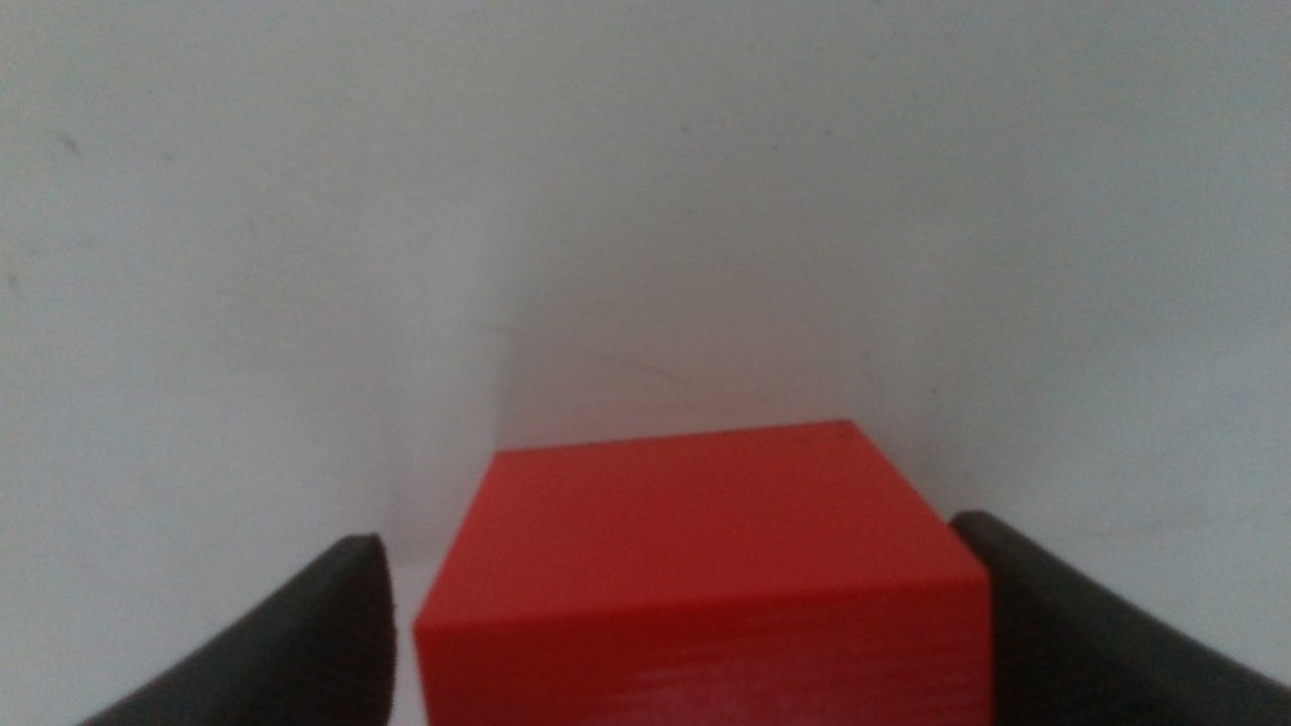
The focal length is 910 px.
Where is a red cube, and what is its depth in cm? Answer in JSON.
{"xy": [694, 575], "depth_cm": 8.9}
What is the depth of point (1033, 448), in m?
0.129
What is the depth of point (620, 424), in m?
0.127
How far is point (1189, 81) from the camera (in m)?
0.120
